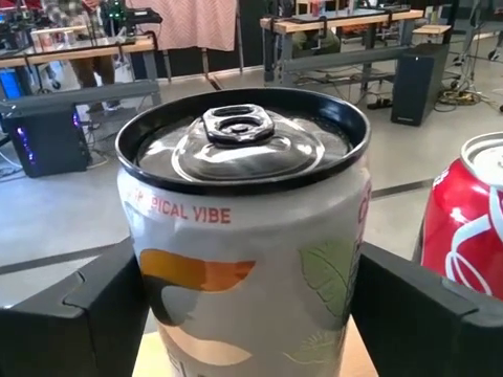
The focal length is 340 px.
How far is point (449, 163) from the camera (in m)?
2.384
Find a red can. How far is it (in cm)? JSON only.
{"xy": [484, 239], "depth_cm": 11.0}
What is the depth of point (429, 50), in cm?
283.8
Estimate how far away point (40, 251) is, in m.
1.858
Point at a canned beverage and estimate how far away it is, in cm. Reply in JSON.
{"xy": [286, 216], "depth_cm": 6.3}
